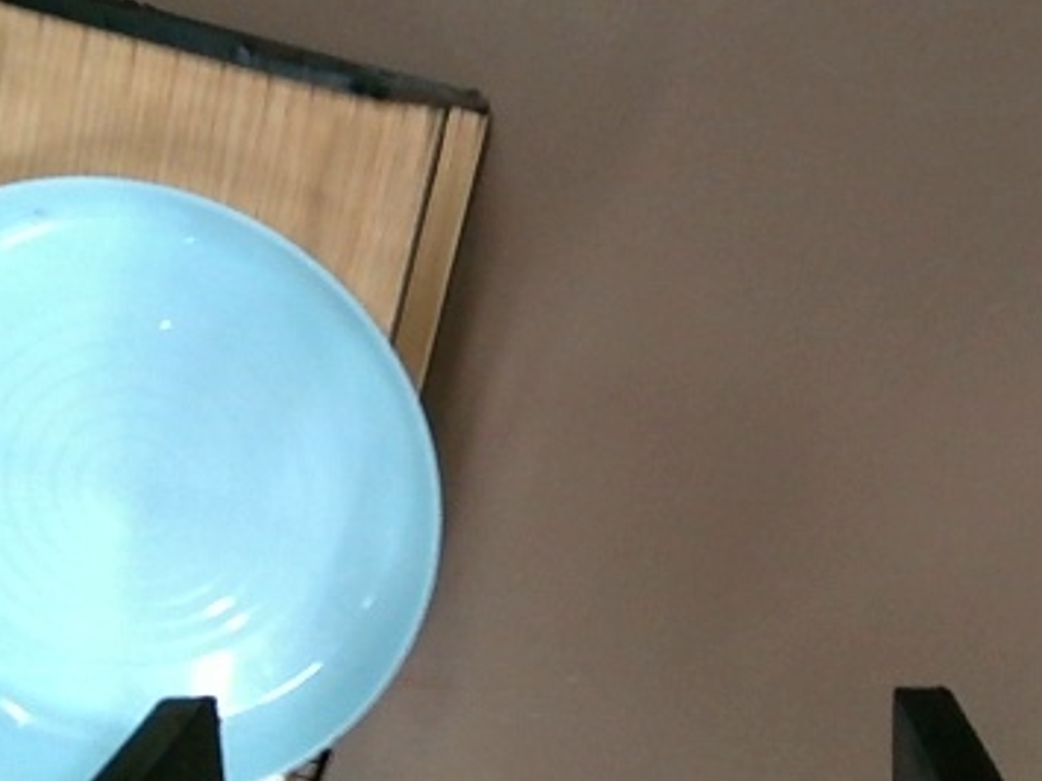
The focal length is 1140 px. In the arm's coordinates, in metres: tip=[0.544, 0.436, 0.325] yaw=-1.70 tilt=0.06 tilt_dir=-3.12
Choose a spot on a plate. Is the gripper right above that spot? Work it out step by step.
Plate: pixel (107, 453)
Where the gripper would land: (592, 299)
Error right in the image ≈ -0.132 m
Error up in the image ≈ -0.010 m
Image right, in the arm's axes = (cos(yaw), sin(yaw)) = (cos(-1.70), sin(-1.70)) = (-0.129, -0.992)
Image up, in the arm's axes = (-sin(yaw), cos(yaw)) = (0.992, -0.129)
Move = error right · image right + error up · image up = -0.132 · (-0.129, -0.992) + (-0.010) · (0.992, -0.129) = (0.007, 0.132) m
Target = tip + move = (0.544, 0.436) + (0.007, 0.132) = (0.551, 0.568) m
Length of the move = √(0.007² + 0.132²) = 0.132 m
Lined up (within 0.02 m)? 0.132 ≥ 0.02, so no
